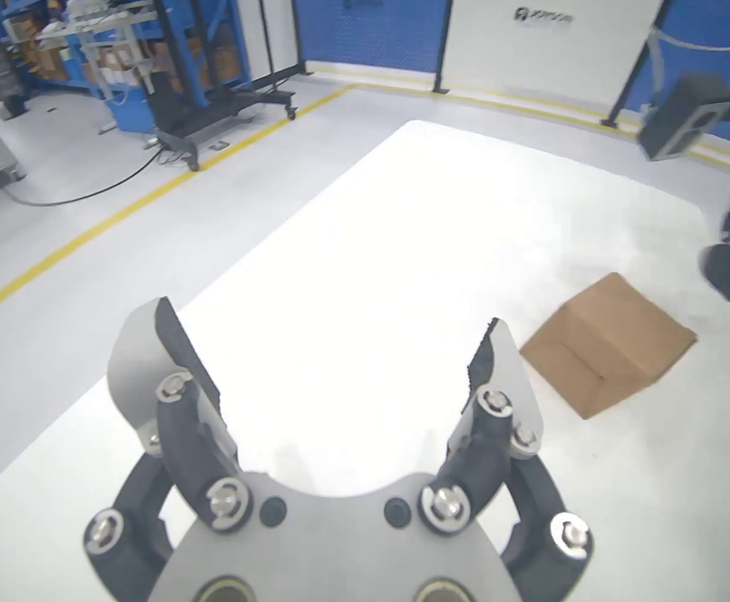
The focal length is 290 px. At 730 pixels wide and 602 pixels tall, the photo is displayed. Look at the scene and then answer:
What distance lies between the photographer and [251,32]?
2358 mm

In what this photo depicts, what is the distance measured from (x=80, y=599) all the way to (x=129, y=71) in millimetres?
3333

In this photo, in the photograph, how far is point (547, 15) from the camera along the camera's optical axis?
6.659 ft

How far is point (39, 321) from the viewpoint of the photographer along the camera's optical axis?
98.8cm

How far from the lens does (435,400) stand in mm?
262

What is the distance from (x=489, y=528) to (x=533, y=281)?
0.28 m

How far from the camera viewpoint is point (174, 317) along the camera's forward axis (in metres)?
0.10

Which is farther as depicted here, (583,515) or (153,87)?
(153,87)

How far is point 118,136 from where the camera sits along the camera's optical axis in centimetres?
213.4

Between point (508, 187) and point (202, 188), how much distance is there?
5.497ft

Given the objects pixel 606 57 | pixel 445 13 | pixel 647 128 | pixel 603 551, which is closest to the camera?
pixel 603 551

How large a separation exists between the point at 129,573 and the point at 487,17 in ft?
10.66

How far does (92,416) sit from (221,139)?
2362 millimetres

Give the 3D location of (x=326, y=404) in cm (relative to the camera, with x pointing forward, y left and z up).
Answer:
(25.0, 3.3, -9.0)

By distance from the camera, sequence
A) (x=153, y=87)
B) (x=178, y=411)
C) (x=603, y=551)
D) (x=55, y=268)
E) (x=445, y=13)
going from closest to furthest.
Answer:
(x=178, y=411), (x=603, y=551), (x=55, y=268), (x=153, y=87), (x=445, y=13)

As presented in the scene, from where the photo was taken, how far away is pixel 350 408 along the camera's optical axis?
250 mm

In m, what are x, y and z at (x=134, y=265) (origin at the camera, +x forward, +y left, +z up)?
(1.193, 1.023, 0.162)

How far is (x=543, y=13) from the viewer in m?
2.03

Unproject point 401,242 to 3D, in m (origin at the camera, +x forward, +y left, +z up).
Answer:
(0.402, -0.049, 0.079)

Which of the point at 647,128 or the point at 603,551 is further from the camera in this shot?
the point at 647,128

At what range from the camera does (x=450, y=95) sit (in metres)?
2.69

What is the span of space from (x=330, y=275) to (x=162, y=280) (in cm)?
113.0

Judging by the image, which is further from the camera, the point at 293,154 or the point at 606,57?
the point at 606,57
